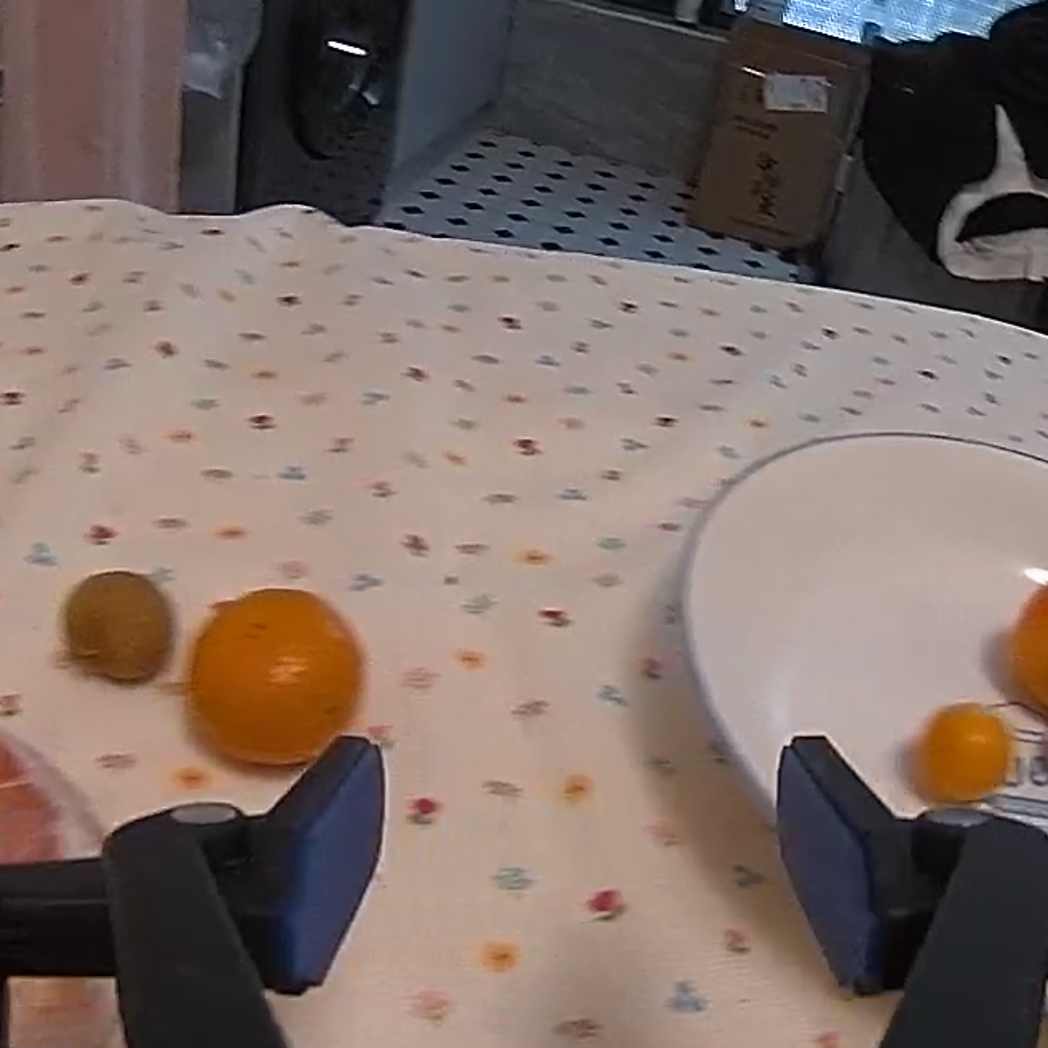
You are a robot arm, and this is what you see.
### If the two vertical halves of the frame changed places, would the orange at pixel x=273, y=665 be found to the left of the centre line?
no

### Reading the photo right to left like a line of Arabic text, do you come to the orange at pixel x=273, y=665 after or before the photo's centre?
after

